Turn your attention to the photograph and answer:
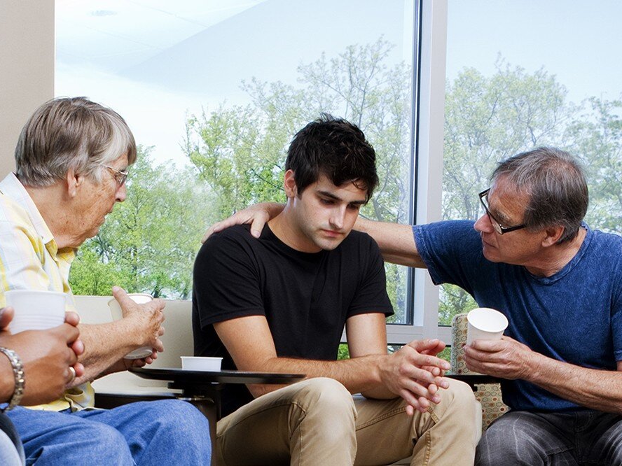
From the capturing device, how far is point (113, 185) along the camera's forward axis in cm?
209

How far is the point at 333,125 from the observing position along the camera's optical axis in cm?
264

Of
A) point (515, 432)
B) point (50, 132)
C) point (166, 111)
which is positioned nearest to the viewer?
point (50, 132)

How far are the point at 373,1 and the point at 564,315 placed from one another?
2.10 m

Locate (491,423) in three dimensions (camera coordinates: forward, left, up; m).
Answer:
(2.88, -0.63, -0.67)

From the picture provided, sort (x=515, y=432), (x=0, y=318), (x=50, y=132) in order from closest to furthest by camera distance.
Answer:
(x=0, y=318) < (x=50, y=132) < (x=515, y=432)

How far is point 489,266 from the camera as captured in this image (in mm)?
2785

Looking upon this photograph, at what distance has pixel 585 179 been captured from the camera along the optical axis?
268cm

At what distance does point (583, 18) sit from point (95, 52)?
2.51 m

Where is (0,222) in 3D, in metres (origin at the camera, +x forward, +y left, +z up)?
(1.78, 0.67, 0.02)

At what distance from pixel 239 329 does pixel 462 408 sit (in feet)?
2.18

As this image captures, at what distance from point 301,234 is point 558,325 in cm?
87

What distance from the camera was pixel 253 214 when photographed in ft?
8.71

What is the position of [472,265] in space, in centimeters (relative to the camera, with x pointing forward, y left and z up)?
(282, -55, -11)

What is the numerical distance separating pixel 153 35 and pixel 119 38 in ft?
0.51

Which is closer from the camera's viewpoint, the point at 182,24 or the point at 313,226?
the point at 313,226

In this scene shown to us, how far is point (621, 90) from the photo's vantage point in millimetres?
4309

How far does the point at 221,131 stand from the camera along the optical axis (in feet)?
12.2

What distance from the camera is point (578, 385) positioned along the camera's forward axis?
8.06 feet

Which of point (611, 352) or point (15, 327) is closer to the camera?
point (15, 327)

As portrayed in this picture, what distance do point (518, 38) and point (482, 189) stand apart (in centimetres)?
82

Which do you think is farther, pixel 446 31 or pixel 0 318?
pixel 446 31

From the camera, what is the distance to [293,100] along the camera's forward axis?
3.88 metres
